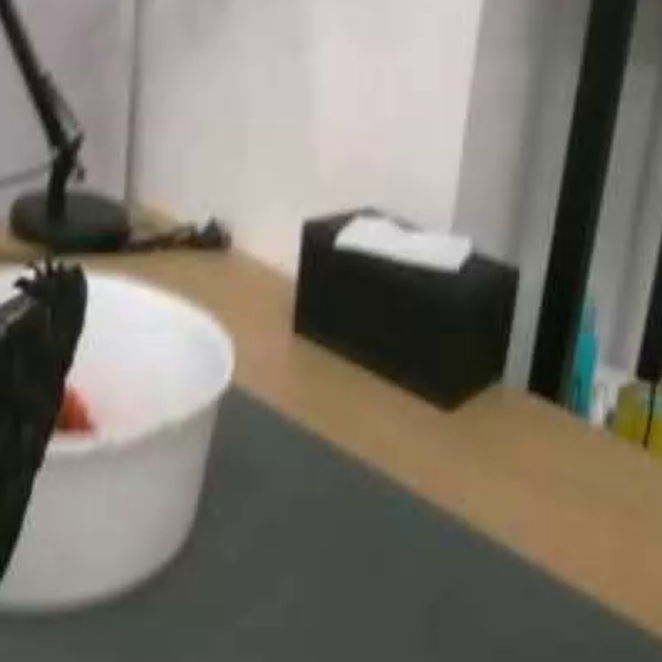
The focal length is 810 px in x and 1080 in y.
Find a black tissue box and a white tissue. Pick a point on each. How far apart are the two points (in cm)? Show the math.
Black tissue box: at (423, 329), depth ≈ 79.0 cm
White tissue: at (377, 237), depth ≈ 84.0 cm
Difference in the image plane ≈ 8.2 cm
Depth difference = 84.0 - 79.0 = 5.0 cm
Straight-line distance = sqrt(difference in the image plane^2 + depth difference^2) = sqrt(8.2^2 + 5.0^2) = 9.6 cm
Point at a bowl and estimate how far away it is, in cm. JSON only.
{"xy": [116, 496], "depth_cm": 46.7}
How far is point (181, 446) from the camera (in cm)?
48.9
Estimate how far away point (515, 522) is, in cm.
64.4
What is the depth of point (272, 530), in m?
0.59
